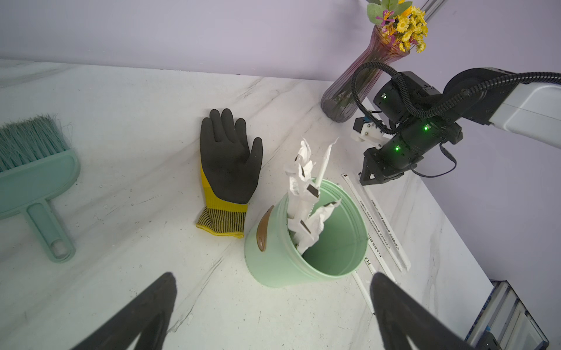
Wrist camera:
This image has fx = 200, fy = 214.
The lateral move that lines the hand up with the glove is 8.2 centimeters left.
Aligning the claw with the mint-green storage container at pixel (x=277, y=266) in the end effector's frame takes 0.2 centimeters right and 10.4 centimeters down.
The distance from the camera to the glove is 35.8 centimeters.
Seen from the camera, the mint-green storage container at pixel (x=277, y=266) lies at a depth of 22.5 centimeters.
